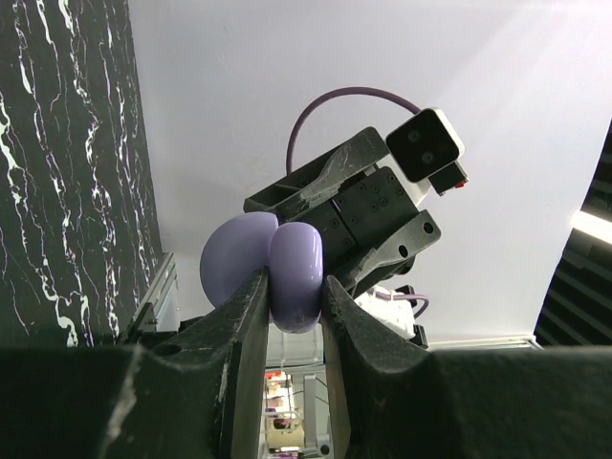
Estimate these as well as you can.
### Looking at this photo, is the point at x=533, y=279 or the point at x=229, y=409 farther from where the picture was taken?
point at x=533, y=279

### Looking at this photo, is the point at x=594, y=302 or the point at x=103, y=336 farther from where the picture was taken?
point at x=594, y=302

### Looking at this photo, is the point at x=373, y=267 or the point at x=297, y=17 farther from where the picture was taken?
point at x=297, y=17

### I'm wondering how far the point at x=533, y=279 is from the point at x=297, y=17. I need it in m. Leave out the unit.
0.811

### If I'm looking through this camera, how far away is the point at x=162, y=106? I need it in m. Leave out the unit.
0.706

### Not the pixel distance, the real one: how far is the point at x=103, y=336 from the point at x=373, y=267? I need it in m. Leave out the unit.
0.418

